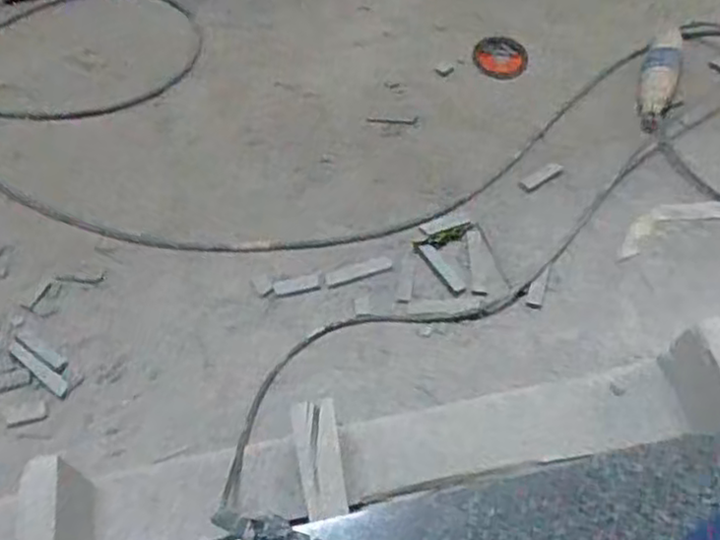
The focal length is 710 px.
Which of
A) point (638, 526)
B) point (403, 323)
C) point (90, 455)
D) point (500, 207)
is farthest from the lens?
point (500, 207)

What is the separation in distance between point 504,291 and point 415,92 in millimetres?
337

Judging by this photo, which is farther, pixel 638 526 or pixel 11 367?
pixel 11 367

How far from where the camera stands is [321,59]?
1.03 metres

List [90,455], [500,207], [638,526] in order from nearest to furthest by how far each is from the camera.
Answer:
[638,526] → [90,455] → [500,207]

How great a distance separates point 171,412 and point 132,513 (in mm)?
111

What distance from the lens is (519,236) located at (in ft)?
2.99

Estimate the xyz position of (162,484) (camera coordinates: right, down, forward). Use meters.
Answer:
(-0.205, 0.221, 0.738)

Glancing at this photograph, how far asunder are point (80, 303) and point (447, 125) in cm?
54.8

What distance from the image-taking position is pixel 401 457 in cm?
75.6

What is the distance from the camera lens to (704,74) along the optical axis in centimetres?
104.3

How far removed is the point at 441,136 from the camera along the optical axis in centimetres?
100.0

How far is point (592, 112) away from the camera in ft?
3.29

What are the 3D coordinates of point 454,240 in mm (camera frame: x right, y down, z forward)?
(119, -37, 898)

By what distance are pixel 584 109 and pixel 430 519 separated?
2.151 feet

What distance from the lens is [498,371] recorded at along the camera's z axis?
0.81m

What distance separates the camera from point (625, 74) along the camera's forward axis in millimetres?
1028

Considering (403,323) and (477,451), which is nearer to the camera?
(477,451)

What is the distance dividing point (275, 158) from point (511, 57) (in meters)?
0.39

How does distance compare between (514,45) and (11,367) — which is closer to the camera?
(11,367)

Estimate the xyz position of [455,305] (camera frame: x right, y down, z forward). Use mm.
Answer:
(115, 43, 860)

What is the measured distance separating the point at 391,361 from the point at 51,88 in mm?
628

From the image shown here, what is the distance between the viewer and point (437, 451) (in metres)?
0.76
